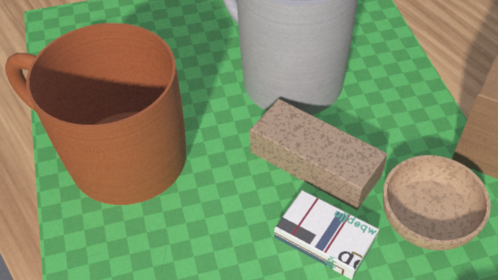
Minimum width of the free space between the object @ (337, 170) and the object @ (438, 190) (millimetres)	8
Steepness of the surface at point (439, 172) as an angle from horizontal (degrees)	68
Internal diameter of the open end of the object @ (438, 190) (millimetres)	60
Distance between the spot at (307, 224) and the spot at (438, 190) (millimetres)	91
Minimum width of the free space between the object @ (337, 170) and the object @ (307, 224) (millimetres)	12
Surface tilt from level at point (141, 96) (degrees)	87
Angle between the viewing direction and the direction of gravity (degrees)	39
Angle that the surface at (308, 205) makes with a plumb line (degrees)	90
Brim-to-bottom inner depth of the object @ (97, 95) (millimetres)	76
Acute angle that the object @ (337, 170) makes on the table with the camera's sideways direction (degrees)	36
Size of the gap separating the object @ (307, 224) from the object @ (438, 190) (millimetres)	8
